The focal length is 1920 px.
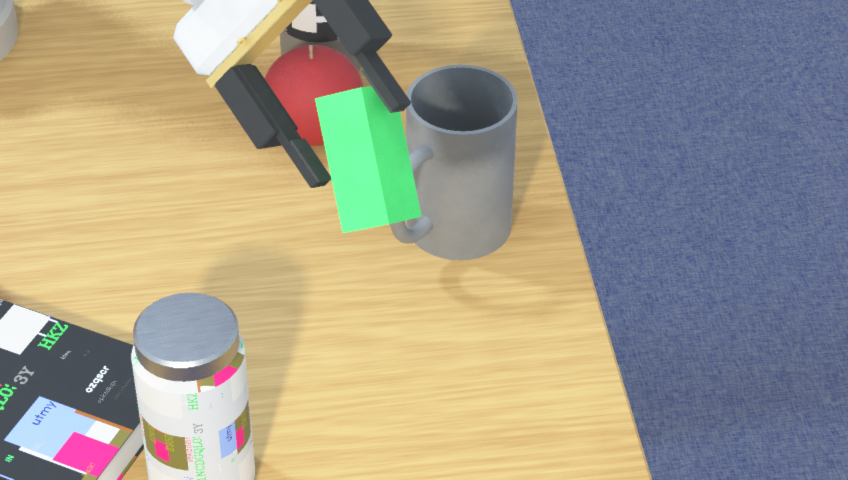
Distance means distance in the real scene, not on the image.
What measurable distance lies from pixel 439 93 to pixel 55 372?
12.07 inches

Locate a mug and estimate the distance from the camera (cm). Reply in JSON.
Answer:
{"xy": [461, 161], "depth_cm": 120.8}

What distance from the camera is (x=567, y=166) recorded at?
105.43 inches

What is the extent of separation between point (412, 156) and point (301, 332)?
0.435 ft

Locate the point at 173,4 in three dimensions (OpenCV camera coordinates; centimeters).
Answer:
(-19.2, -18.1, 147.5)

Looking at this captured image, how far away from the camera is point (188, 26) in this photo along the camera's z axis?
3.275 ft

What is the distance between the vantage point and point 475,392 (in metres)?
1.179

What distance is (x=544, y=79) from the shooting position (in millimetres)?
2822

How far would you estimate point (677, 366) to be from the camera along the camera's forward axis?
2397 mm

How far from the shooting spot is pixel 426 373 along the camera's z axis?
1191mm

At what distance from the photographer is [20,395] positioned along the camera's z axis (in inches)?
44.98

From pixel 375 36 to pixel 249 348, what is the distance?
0.319 metres

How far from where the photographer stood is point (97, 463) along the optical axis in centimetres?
110.4

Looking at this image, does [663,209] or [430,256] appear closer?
[430,256]

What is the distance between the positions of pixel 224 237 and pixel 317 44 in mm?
177

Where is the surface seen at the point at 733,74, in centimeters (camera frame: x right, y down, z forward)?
(45.7, -24.4, 283.3)

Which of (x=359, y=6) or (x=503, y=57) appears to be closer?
(x=359, y=6)

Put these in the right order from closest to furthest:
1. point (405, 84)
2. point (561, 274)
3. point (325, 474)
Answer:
point (325, 474) < point (561, 274) < point (405, 84)
